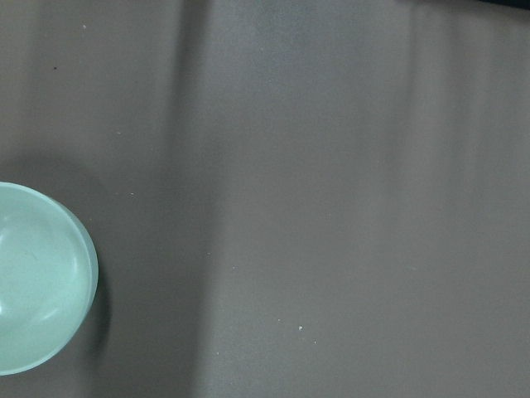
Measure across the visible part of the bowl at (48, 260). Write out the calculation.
Physical size ≈ 12.0 cm
Edges: (48, 197), (48, 359)
Size in pixels = 359 - 197 = 162 px
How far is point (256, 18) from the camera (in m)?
0.337
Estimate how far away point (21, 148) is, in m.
0.324
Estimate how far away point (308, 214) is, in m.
0.336
